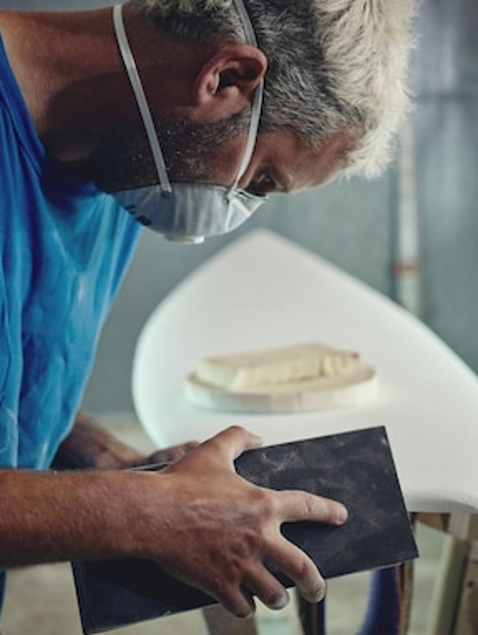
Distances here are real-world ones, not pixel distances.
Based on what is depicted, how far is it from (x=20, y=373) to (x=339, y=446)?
372 mm

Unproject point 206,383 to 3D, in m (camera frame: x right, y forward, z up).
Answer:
(-0.06, 1.86, -0.12)

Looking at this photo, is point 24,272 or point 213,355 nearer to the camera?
point 24,272

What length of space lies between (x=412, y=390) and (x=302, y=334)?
0.46 meters

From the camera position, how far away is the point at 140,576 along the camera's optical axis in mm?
1025

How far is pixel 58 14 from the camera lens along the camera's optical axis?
3.97 feet

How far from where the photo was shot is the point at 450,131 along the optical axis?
4013mm

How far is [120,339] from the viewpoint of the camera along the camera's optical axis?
409 cm

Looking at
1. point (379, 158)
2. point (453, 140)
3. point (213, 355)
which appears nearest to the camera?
point (379, 158)

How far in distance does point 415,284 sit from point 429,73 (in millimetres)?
809

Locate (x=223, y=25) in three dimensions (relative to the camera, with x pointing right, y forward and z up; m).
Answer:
(-0.02, 1.17, 0.33)

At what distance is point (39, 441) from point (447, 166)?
3.02 m

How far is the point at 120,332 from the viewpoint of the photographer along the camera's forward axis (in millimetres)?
4082

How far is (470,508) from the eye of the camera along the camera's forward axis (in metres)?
1.35

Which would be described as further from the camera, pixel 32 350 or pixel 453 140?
pixel 453 140

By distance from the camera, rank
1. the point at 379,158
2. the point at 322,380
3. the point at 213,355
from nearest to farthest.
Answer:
the point at 379,158 < the point at 322,380 < the point at 213,355

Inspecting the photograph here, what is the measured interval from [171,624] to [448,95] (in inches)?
87.3

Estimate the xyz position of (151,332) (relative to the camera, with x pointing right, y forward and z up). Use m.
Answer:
(-0.20, 2.37, -0.03)

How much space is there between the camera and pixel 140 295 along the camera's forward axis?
4.06m

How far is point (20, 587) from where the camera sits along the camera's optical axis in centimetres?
355

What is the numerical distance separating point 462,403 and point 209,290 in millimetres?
952

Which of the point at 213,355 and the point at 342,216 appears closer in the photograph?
the point at 213,355

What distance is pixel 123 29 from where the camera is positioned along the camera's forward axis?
119cm
